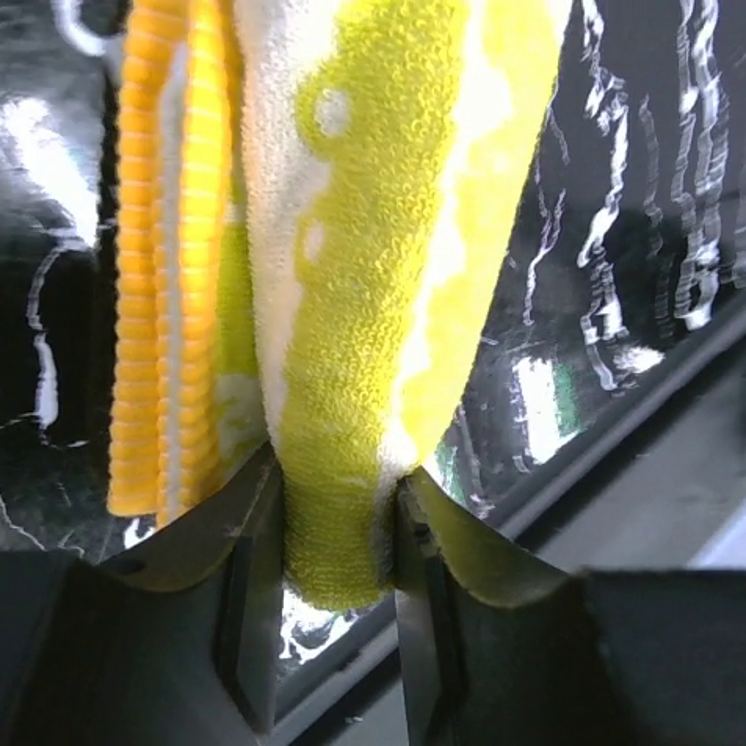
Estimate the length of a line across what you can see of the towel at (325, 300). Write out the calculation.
True size ≈ 7.0 cm
Opposite edges: (120, 295), (488, 305)
Size in the image = √((488 - 120)² + (305 - 295)²) = 368 px
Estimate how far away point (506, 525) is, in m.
0.240
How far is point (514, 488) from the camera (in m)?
0.232
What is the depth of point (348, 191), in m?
0.092
